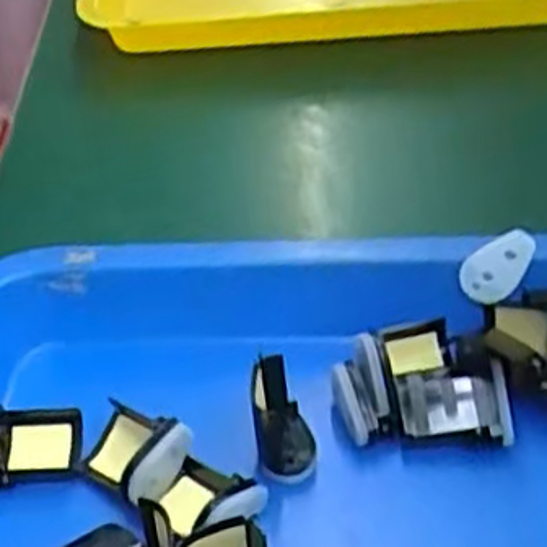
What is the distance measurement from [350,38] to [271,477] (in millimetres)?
349

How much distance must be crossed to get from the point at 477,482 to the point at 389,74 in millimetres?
331

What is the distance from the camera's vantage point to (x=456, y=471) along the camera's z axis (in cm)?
39.5

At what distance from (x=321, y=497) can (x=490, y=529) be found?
0.064 metres

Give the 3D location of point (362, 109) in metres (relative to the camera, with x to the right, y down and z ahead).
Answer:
(0.053, -0.099, 0.638)

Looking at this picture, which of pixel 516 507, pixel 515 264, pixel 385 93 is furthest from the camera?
pixel 385 93

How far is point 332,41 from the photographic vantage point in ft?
2.136

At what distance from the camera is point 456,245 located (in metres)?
0.437

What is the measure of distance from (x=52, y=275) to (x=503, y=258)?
193mm

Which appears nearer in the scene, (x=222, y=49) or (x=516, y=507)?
(x=516, y=507)

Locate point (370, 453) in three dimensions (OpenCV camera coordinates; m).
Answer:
(0.039, 0.072, 0.402)

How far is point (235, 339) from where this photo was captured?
0.457 m

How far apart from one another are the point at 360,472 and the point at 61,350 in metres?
0.152

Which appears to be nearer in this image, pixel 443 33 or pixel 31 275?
pixel 31 275

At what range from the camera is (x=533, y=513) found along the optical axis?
0.378 meters

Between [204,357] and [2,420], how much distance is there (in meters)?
0.099

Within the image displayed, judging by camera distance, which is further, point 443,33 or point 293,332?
point 443,33

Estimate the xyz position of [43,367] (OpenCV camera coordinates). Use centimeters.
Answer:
(-10.7, 4.3, 46.3)

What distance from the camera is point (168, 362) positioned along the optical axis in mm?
464

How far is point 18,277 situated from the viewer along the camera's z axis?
17.46 inches

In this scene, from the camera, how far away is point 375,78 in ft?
2.126

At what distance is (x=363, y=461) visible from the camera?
0.402m

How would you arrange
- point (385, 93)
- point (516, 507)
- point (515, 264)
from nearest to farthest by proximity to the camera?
point (516, 507) → point (515, 264) → point (385, 93)
